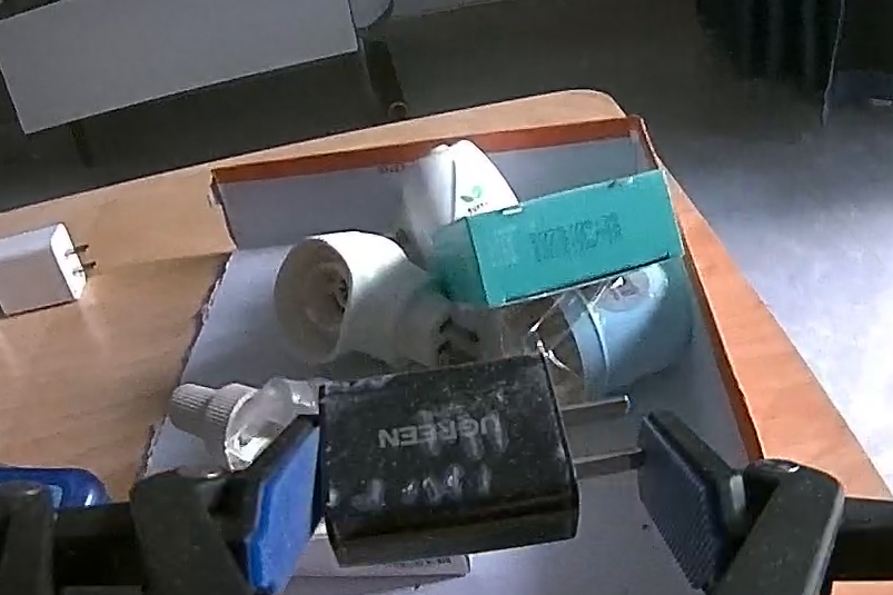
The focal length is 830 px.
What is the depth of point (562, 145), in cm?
39.8
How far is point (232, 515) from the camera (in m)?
0.095
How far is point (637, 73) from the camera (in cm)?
146.1
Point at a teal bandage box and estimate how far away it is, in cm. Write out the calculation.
Position in the image: (583, 234)
Edge pixels: (541, 197), (566, 287)
Span in the image = √((566 − 541)² + (287 − 197)²) = 93 px
Actual span ≈ 2.8 cm
Distance = focal length × actual span ÷ span in the image = 830 × 2.8 ÷ 93 = 25.0 cm
